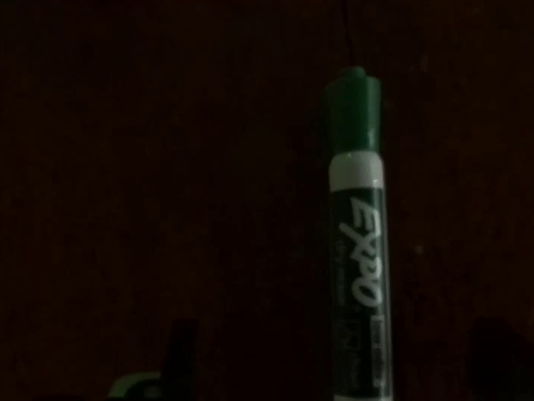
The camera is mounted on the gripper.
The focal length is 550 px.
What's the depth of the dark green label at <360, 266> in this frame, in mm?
167mm.
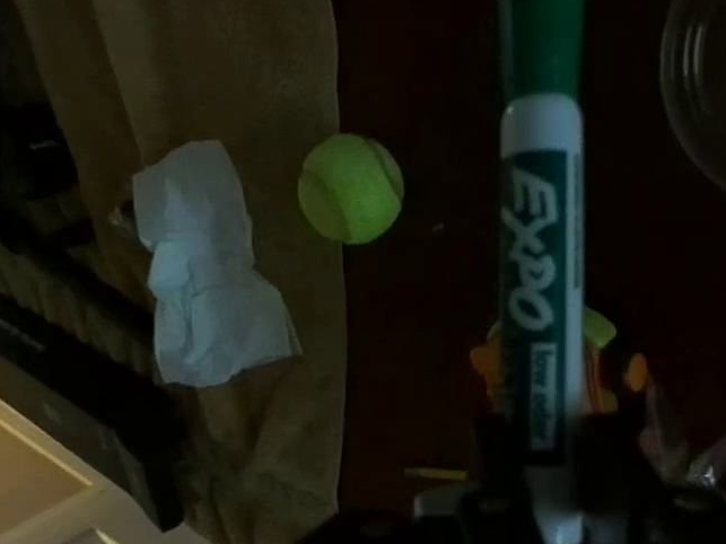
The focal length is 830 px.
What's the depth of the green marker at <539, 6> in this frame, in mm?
164mm.
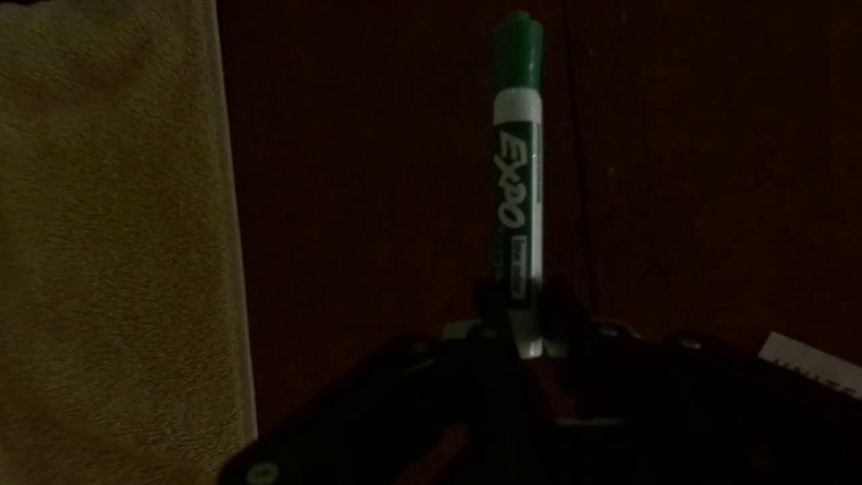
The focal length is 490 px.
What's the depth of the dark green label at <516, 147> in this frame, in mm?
160mm.
